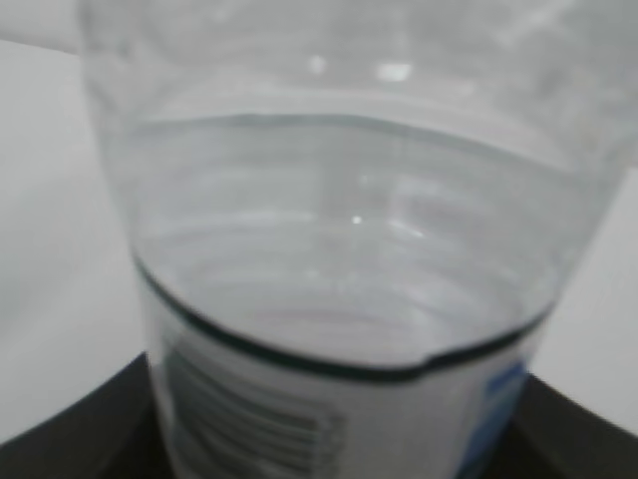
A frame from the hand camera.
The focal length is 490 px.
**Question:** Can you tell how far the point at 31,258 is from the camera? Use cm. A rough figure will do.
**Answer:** About 32 centimeters.

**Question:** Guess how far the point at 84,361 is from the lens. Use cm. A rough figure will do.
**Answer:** About 26 centimeters.

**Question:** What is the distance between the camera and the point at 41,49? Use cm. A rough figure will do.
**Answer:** About 57 centimeters.

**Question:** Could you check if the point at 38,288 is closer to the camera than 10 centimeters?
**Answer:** No.

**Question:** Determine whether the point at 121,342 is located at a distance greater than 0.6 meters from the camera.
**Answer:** No.

